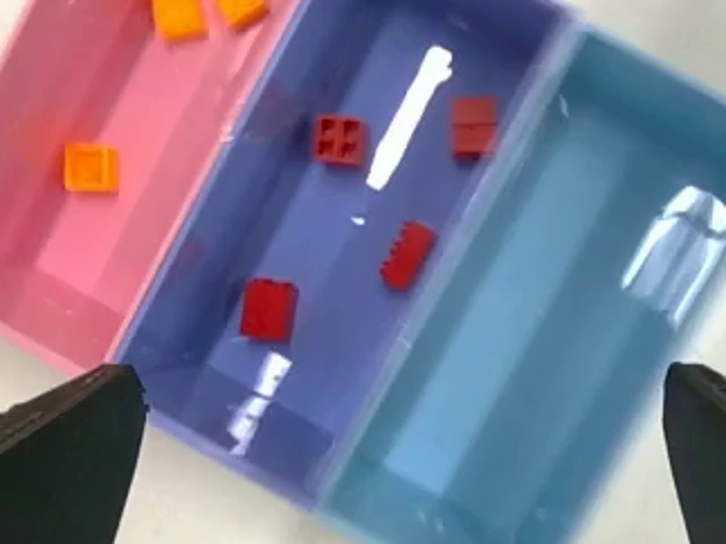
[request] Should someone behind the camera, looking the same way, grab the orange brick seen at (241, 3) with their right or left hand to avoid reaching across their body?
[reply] left
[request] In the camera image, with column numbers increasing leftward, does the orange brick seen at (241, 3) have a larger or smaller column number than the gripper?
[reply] larger
